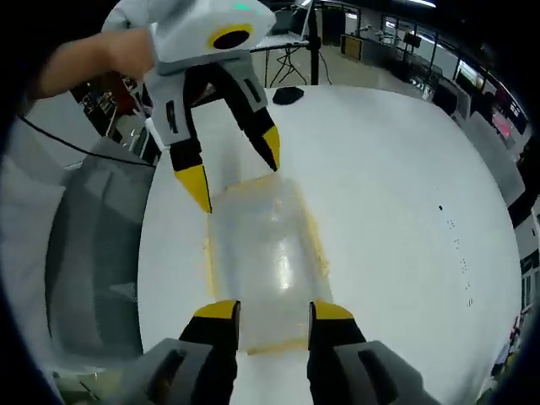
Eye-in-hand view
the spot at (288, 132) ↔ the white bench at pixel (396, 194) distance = 24.8 centimeters
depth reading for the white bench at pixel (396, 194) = 25.8 centimeters
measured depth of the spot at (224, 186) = 29.8 centimeters
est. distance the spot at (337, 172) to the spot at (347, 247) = 13.4 centimeters
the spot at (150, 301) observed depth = 21.7 centimeters
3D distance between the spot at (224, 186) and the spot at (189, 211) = 7.5 centimeters
